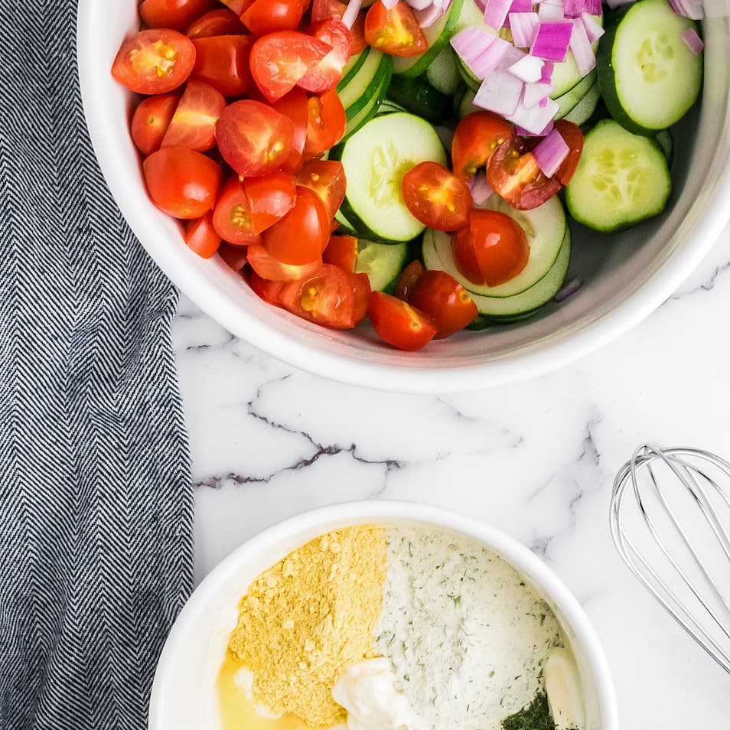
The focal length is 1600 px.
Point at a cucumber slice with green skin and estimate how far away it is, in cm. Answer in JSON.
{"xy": [536, 235], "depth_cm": 63.2}
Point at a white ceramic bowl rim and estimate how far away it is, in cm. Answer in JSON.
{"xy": [534, 349], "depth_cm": 59.6}
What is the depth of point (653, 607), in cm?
69.8
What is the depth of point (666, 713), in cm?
69.8
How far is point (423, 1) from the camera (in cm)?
60.0
